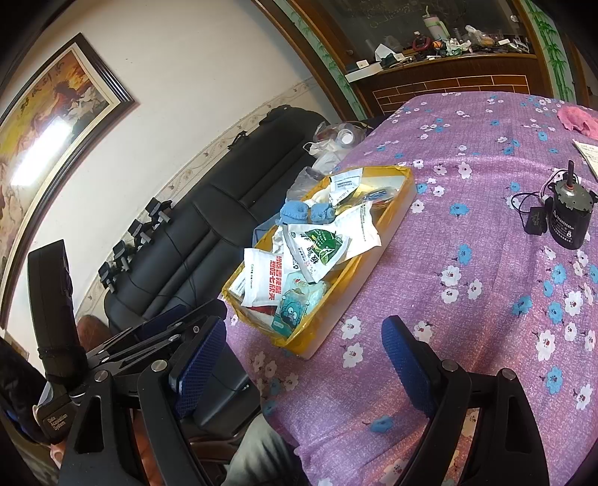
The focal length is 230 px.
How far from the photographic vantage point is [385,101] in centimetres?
109.7

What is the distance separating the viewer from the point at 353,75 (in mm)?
1043

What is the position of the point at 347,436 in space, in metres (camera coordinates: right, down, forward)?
(0.039, 0.148, 0.145)

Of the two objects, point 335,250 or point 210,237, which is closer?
point 335,250

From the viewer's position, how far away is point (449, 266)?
0.20 meters

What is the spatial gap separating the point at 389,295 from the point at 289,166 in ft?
3.82

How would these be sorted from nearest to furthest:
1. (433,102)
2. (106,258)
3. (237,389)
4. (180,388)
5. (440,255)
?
(180,388)
(440,255)
(433,102)
(237,389)
(106,258)

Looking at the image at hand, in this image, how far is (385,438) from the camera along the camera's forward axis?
0.420ft

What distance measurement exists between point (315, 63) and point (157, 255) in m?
1.57

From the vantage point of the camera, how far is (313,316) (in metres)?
0.21

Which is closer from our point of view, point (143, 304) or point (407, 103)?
point (407, 103)

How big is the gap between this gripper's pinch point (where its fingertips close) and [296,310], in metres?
0.11

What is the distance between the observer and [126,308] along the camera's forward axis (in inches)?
40.53

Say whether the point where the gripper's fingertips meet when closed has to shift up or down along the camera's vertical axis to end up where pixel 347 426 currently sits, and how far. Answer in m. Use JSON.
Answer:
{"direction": "down", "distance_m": 0.106}

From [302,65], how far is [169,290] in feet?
6.00

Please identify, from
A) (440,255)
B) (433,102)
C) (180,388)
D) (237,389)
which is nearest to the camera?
(180,388)

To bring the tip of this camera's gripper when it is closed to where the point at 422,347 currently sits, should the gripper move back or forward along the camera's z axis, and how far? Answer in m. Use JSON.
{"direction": "back", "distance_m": 0.049}

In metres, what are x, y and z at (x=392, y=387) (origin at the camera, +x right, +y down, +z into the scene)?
(0.077, 0.110, 0.158)

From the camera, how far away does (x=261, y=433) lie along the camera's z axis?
0.35 meters

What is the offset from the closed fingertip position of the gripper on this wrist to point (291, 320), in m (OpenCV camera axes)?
(-0.009, 0.034, 0.111)

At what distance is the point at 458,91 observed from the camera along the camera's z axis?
2.346ft

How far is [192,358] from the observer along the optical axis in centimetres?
7.6

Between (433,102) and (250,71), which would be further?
(250,71)

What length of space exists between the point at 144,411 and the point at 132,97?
153.7 centimetres

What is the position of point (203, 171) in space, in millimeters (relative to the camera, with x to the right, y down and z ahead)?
(-569, -491, 1263)

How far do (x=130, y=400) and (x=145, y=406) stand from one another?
1.11 inches

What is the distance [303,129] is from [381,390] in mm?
1416
